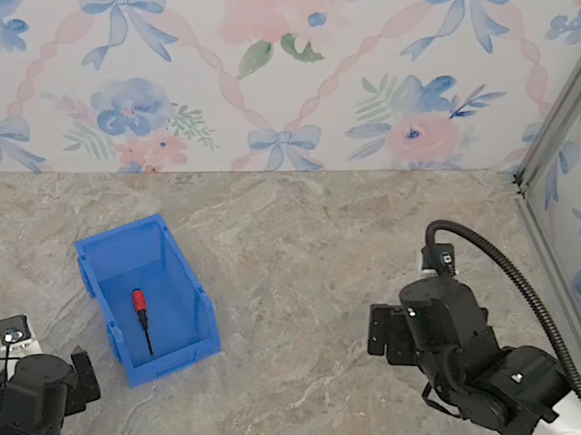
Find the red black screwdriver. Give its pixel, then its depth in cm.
(140, 301), 102.3 cm
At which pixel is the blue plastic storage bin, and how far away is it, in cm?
(144, 254), 105.1 cm
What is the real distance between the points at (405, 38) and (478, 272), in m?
0.428
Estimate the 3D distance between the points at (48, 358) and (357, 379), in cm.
51.2
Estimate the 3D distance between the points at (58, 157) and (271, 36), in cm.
49.0
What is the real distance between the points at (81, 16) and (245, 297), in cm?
54.3
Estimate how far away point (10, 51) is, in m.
1.045
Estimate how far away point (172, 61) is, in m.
1.065
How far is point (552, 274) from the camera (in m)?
1.102
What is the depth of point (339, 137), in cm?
118.9
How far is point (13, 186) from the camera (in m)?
1.213
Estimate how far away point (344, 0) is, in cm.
97.4
